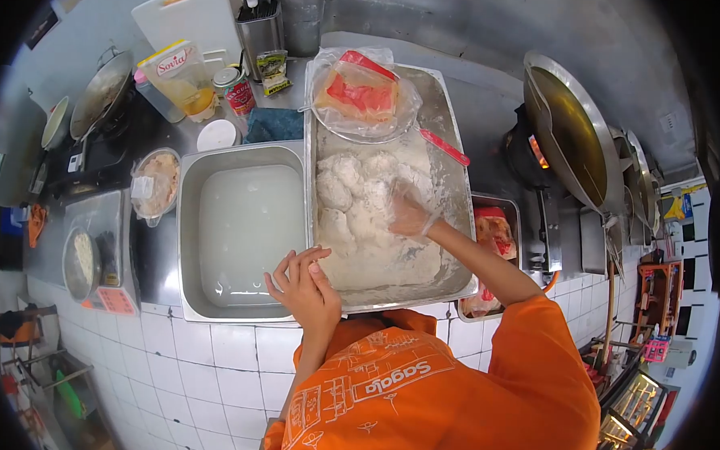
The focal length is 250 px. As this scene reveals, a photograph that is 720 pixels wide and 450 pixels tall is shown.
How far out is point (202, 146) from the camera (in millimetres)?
505

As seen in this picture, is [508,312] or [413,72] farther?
[413,72]

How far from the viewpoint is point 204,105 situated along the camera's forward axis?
19.84 inches

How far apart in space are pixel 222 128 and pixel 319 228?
1.152 feet

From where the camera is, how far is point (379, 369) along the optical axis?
260 mm

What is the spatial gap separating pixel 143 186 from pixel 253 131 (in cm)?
30.5

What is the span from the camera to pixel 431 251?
577 millimetres

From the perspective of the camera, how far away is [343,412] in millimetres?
209

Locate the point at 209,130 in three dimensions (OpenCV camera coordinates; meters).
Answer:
(-0.373, -0.242, 0.505)

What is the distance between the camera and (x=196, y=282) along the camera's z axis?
41.5 cm

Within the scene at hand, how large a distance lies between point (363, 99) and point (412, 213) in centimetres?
24.6

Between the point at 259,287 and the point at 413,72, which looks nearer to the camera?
the point at 259,287

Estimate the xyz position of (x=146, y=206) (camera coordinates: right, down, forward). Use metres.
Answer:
(-0.488, -0.050, 0.408)

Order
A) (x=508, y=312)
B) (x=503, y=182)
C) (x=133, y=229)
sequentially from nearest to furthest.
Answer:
1. (x=508, y=312)
2. (x=133, y=229)
3. (x=503, y=182)

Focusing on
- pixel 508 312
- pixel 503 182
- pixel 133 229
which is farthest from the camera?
pixel 503 182

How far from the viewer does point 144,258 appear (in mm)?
456

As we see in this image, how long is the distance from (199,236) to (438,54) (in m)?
0.982

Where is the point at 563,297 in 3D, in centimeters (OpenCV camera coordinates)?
(199.2, 66.8, 170.5)

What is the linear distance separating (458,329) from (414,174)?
1.298 metres

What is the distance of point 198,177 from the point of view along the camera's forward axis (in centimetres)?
43.0

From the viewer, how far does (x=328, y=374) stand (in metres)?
0.278

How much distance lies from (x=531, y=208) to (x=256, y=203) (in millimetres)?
809

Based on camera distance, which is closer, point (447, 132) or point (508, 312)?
point (508, 312)
